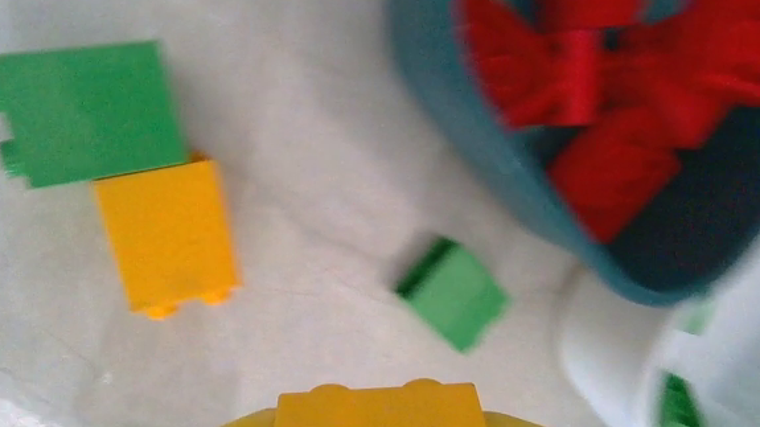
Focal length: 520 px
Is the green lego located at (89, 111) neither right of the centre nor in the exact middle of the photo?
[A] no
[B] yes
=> [B]
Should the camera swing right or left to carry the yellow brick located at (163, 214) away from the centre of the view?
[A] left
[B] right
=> [B]
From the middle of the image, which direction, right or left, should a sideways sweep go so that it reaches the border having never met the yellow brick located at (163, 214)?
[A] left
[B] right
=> [B]
